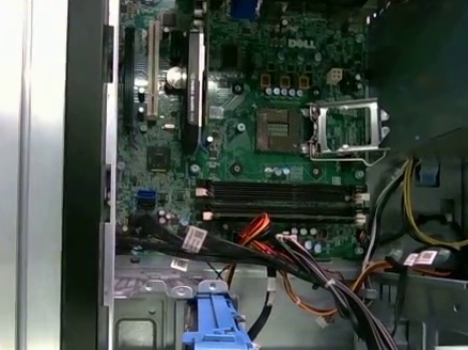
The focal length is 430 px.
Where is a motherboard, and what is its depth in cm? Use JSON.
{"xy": [218, 147], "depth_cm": 38.7}
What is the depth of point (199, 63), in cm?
31.6
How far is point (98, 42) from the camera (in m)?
0.222
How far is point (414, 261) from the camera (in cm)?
32.6
